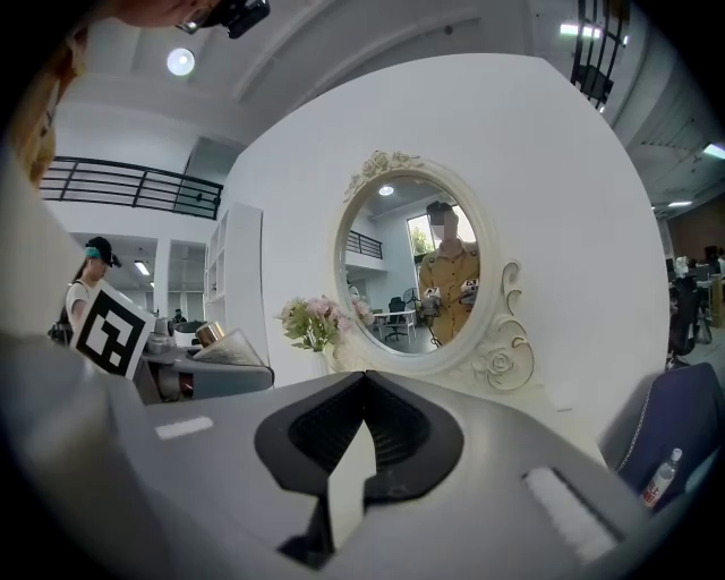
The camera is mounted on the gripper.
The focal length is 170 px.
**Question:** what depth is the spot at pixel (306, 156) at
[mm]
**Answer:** About 795mm.

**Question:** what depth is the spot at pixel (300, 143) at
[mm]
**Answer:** About 857mm.

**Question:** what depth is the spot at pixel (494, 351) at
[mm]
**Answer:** About 323mm.

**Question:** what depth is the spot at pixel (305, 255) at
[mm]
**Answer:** About 755mm.

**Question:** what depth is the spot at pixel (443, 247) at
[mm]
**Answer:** About 426mm.

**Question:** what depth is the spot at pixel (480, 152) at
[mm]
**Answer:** About 334mm.

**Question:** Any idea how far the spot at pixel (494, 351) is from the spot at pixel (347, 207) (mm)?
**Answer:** About 614mm.

